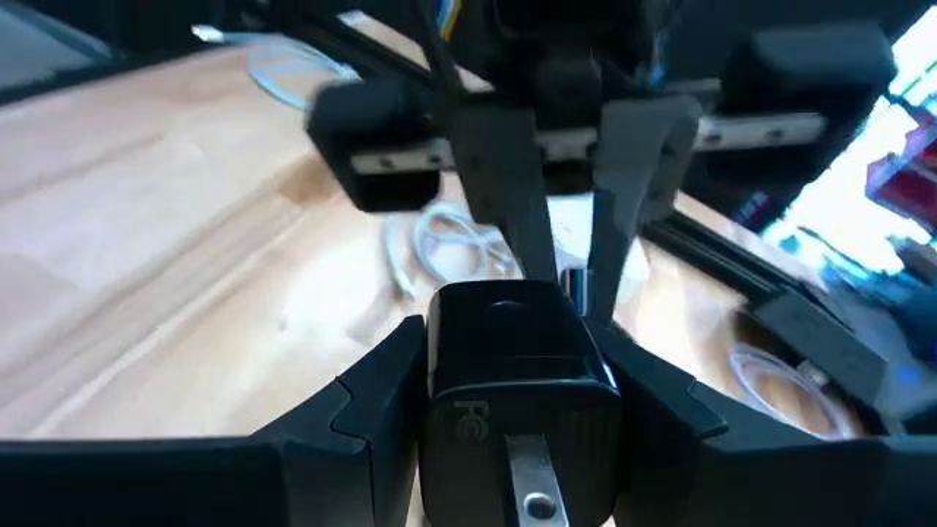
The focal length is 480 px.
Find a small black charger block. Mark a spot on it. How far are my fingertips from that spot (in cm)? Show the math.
Where the fingertips would meet: at (511, 342), depth ≈ 10.9 cm
Small black charger block: at (521, 382), depth ≈ 7.3 cm
Ahead = object depth - fingertip depth = 7.3 - 10.9 = -3.6 cm
Right of the fingertips ≈ -0.2 cm
Down from the fingertips ≈ 0.0 cm
Distance = √(ahead² + right² + down²) = √((-3.6)² + (-0.2)² + 0.0²) = 3.6 cm
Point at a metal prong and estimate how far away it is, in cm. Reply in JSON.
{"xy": [538, 498], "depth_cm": 6.4}
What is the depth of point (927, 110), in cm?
291.7
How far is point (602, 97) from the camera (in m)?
0.16
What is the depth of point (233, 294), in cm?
28.4
